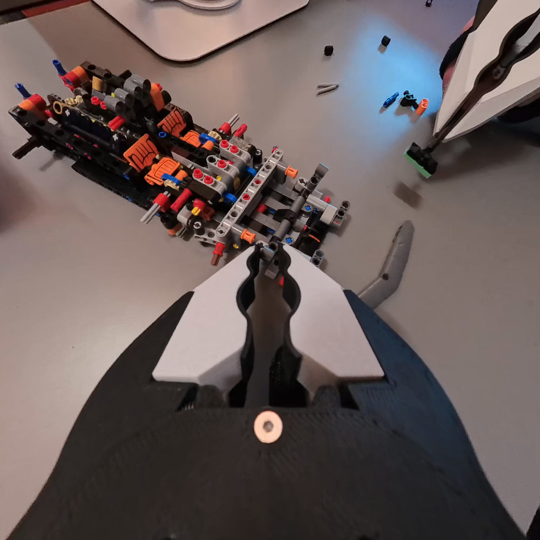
Looking at the point at 286,75 and the point at 460,328, the camera sits closer to the point at 460,328.
The depth at the point at 220,332 is 0.076 m.
The z-distance from the camera to the point at 340,366 is 0.065 m.
The point at 157,338 sits 0.074 m from the camera.
The point at 242,105 appears at a camera distance of 0.223 m.
The camera sees the point at 410,103 at a depth of 0.244 m.
The direct distance between the point at 157,338 and the point at 286,75 works out to 0.292 m.
